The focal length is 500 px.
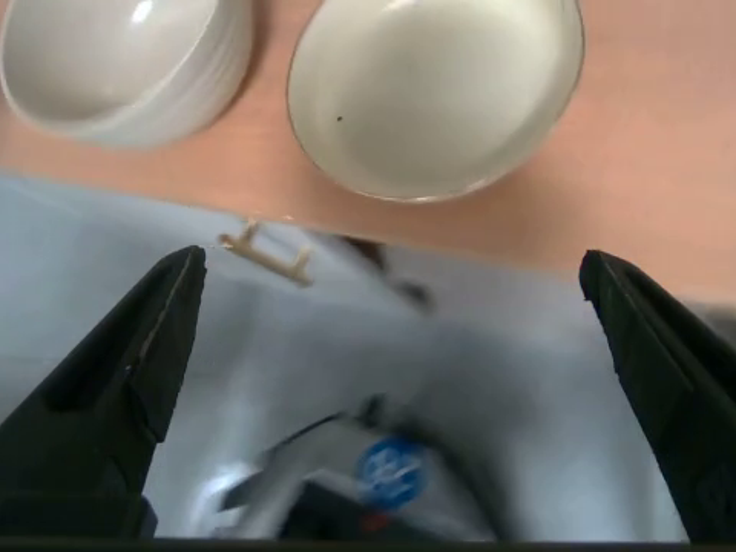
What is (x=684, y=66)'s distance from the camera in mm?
241

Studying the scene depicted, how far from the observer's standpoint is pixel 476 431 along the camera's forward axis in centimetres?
93.5

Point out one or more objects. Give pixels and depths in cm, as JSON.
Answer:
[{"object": "bowl", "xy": [123, 62], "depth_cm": 30.6}, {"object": "dish", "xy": [431, 92], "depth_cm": 27.3}]

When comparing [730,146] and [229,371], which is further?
[229,371]

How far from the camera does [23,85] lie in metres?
0.274

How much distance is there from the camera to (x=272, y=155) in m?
0.298

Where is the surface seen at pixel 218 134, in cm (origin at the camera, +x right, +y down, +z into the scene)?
(-9.4, -9.0, 31.5)

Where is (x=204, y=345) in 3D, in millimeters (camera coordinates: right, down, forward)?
(-318, 136, 974)

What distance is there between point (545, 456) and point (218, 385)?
647mm

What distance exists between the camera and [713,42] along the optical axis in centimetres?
24.1

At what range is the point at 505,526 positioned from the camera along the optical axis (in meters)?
0.896

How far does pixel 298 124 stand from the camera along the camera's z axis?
26.1 centimetres

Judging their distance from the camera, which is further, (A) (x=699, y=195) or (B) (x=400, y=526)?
(B) (x=400, y=526)

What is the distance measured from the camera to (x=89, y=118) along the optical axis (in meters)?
0.293

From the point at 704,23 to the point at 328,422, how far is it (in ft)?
2.491

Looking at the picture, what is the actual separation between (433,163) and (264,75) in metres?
0.127

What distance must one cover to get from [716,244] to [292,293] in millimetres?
958

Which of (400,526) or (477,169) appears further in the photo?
(400,526)
